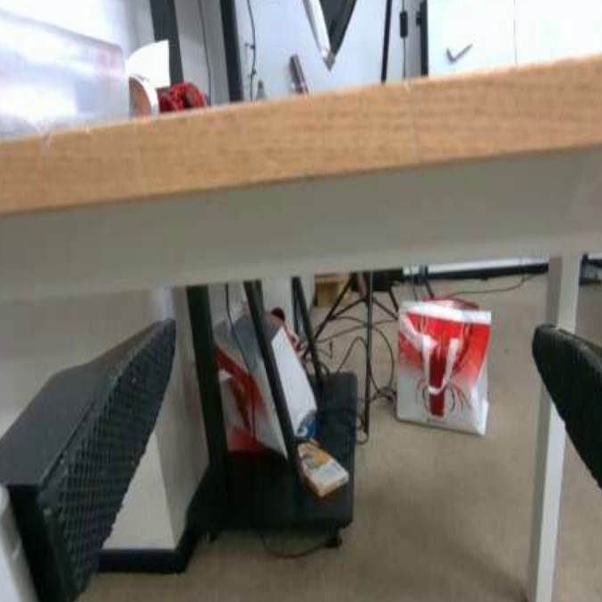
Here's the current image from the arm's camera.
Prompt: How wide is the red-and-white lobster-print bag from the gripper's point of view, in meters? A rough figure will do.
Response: 0.3 meters

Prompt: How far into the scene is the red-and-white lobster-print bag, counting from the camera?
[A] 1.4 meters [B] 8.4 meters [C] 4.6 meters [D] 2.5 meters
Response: [A] 1.4 meters

